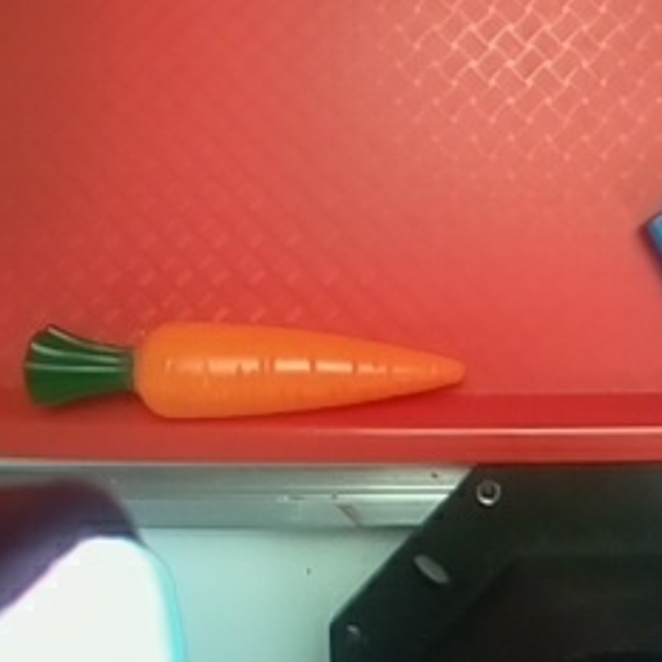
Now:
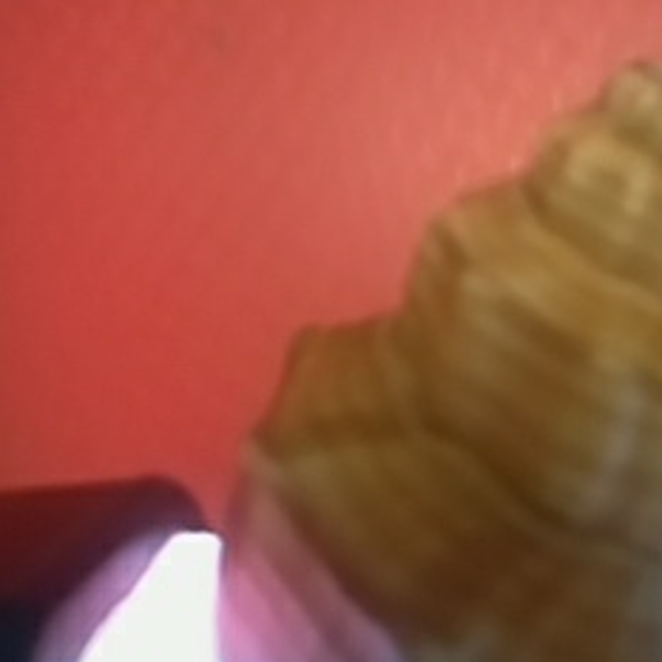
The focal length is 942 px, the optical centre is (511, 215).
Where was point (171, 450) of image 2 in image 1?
[221, 7]
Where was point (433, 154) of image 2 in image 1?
out of view
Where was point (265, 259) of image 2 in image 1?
out of view
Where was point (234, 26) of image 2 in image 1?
out of view
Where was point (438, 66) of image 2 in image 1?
out of view
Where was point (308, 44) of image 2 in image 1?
out of view
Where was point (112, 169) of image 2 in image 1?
out of view
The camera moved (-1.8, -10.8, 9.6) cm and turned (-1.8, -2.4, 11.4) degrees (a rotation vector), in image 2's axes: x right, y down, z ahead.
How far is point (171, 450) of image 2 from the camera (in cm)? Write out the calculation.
In image 1: (221, 7)
Lens distortion: small
With the camera's turn undone = (221, 7) rotated by (1.8, 2.4, -11.4) degrees = (224, 36)
Disparity in y = 36 - 450 = -414 px
Pixels from centre = 36 - 215 = -179 px
Depth = (focal length * move down - pixels from centre * move ahead) / disparity = (942 * (-10.8) - (-179) * 9.6) / (-414) = (-10173.6 - (-1718.4)) / (-414) = -8455.2 / (-414) = 20.4 cm
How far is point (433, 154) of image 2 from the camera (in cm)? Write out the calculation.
In image 1: out of view, so can't triangulate
Estimated depth: about 20.2 cm
